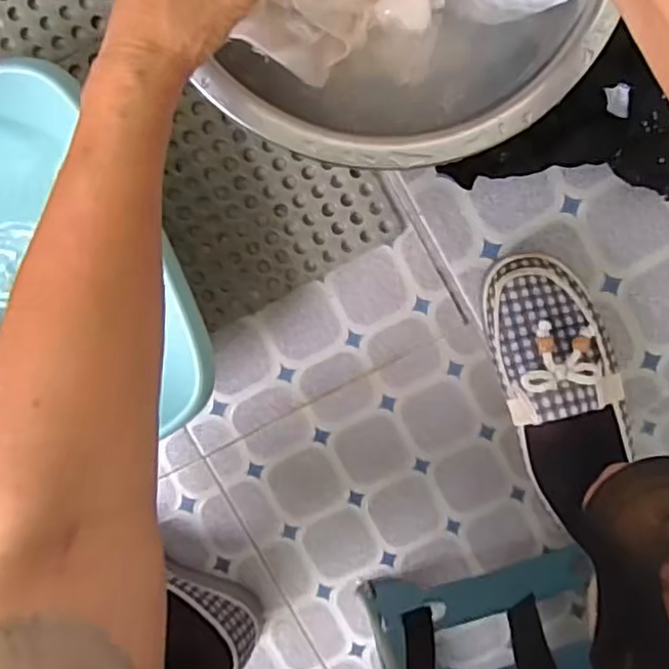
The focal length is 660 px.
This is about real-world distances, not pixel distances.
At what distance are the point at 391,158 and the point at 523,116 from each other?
9.0cm

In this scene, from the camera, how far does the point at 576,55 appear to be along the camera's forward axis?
1.319 ft

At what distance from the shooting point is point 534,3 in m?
0.419

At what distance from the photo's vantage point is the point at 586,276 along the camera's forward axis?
0.532m

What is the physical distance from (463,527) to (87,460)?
0.514 metres

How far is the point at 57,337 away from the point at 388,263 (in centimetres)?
40.4

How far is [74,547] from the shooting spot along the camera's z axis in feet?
0.932

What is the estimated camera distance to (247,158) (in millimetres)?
612

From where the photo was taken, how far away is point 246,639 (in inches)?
27.67

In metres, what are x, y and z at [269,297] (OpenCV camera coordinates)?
(-0.059, -0.043, 0.649)

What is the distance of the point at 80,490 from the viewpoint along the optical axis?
28.7cm

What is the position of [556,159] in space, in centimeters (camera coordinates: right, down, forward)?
(17.1, -13.7, 47.9)

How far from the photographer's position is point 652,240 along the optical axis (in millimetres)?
525

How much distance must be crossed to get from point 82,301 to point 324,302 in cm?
38.0

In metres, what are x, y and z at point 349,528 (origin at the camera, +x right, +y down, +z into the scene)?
(0.021, 0.188, 0.726)

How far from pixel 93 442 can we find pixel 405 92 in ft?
0.926

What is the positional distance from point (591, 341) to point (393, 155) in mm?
215

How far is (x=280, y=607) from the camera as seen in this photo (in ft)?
2.480
